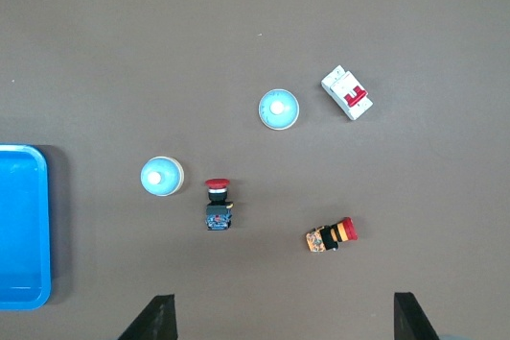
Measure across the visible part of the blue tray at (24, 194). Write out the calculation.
True size: about 26.0 cm
Edge pixels: (25, 145), (25, 309)
Size in the image = 309 - 145 = 164 px
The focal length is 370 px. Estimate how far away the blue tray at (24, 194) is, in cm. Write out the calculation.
Distance from the camera = focal length * true size / size in the image = 370 * 26.0 / 164 = 58.7 cm
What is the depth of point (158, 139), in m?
0.60
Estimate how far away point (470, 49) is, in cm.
59.2
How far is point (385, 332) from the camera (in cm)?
62.0
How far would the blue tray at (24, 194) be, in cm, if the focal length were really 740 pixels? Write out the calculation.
Distance from the camera = focal length * true size / size in the image = 740 * 26.0 / 164 = 117.3 cm
